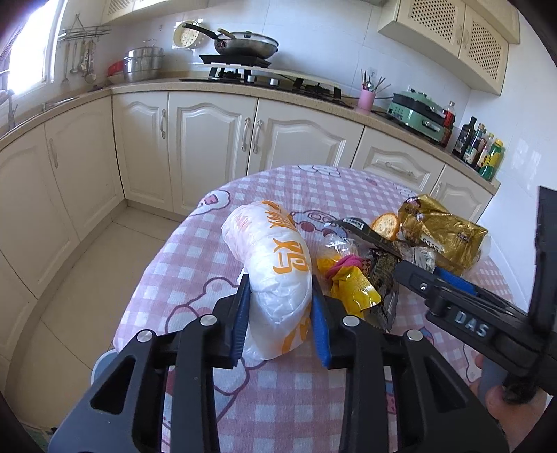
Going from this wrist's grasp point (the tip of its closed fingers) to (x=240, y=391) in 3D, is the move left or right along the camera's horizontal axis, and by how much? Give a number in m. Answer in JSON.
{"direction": "left", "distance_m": 0.023}

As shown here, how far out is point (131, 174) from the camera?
99.8 cm

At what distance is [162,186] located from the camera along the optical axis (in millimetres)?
1014

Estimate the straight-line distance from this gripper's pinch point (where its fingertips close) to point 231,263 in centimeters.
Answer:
6.4

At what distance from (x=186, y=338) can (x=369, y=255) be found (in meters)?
0.183

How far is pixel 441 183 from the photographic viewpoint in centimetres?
73.6

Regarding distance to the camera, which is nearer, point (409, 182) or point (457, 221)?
point (457, 221)

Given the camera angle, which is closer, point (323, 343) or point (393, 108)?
point (323, 343)

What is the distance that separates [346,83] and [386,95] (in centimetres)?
25.7

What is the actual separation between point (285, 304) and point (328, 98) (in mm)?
997

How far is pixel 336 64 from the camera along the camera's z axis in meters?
0.952

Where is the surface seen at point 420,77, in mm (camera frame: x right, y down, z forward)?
(872, -924, 863)

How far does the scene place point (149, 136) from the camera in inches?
33.02

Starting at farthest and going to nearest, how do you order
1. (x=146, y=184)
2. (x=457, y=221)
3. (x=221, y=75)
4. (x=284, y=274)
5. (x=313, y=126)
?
1. (x=146, y=184)
2. (x=221, y=75)
3. (x=313, y=126)
4. (x=457, y=221)
5. (x=284, y=274)

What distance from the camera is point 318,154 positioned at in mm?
791

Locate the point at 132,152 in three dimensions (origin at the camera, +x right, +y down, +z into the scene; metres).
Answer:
(-0.778, -0.401, 0.904)

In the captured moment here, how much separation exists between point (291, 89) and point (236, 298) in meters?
0.942

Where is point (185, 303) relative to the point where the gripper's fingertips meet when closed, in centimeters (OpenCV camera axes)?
(-6.8, 2.1, 1.1)

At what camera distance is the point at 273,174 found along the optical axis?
31.5 cm

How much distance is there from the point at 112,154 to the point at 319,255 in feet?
4.128

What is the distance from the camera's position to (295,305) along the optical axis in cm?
10.3

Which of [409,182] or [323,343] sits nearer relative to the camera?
[323,343]

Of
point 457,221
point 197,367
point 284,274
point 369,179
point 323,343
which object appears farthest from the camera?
point 369,179

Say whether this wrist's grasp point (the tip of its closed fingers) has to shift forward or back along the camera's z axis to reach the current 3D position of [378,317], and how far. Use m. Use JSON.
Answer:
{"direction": "forward", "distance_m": 0.020}

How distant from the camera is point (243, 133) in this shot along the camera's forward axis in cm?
78.2

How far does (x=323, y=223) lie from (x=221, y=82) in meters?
0.780

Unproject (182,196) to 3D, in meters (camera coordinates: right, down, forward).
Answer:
(-0.498, -0.163, 1.034)
